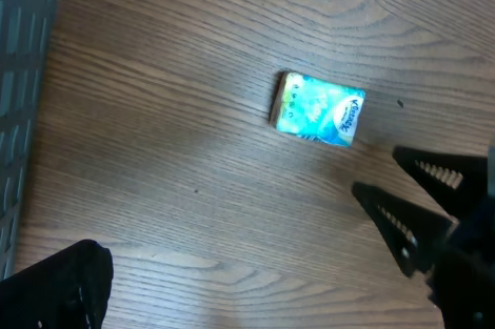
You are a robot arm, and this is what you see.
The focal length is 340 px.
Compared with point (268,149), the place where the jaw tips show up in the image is lower.
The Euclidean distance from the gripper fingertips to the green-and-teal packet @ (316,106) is 22 cm.
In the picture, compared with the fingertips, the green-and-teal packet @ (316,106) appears higher.
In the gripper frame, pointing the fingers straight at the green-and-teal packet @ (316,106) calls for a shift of 4 cm to the right and 3 cm down.
